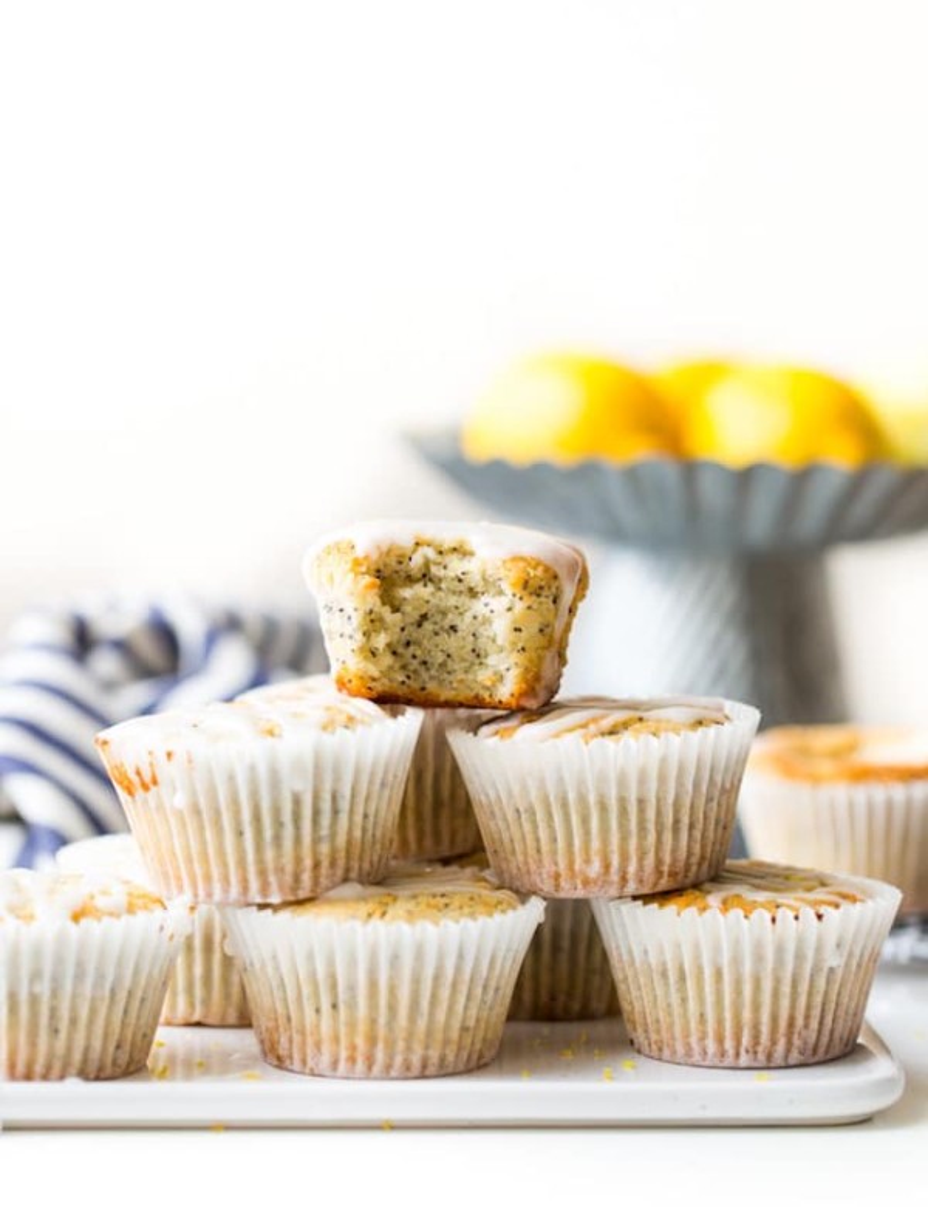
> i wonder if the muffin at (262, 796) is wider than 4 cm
yes
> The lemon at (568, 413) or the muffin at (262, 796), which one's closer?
the muffin
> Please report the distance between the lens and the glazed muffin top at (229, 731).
Its depth is about 64.5 cm.
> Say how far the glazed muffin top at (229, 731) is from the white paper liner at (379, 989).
My estimate is 6.8 cm.
